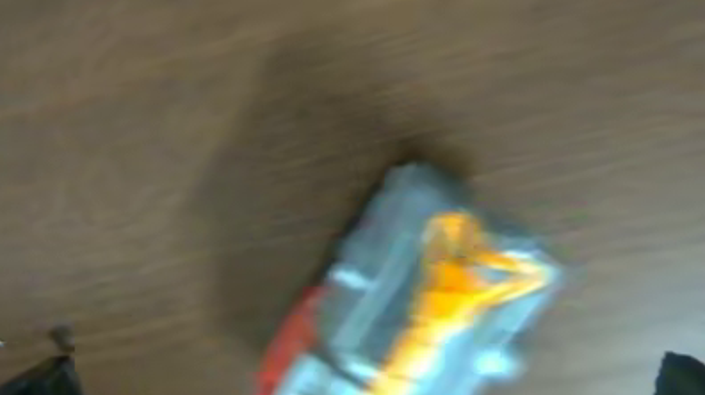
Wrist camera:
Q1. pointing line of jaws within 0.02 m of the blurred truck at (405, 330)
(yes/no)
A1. No

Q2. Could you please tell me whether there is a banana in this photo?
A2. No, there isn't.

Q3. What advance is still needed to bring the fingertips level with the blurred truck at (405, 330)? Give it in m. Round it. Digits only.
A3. 0.05

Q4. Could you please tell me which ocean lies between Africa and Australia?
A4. The Indian Ocean

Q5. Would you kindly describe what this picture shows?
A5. A blurry grey object with a bright orange shape on it and a red part at one end rests on a brown, wood-like surface, with dark gripper tips at the lower corners.

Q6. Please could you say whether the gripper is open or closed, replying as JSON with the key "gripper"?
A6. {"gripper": "open"}

